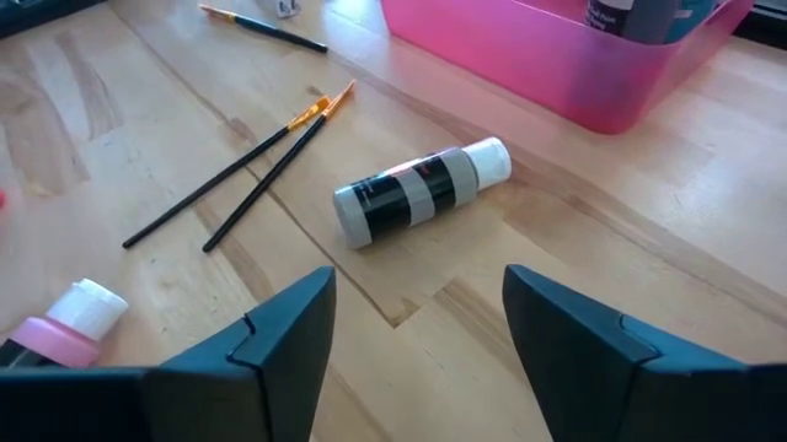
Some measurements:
What planar move lines the claw up with the white cap located at column 89, row 308, no forward motion (millimetres)?
=> 156 left, then 53 down
What distance along the pointing axis separates the jaws from the white cap located at column 89, row 308 (millimetres)? Just the number.
=> 67
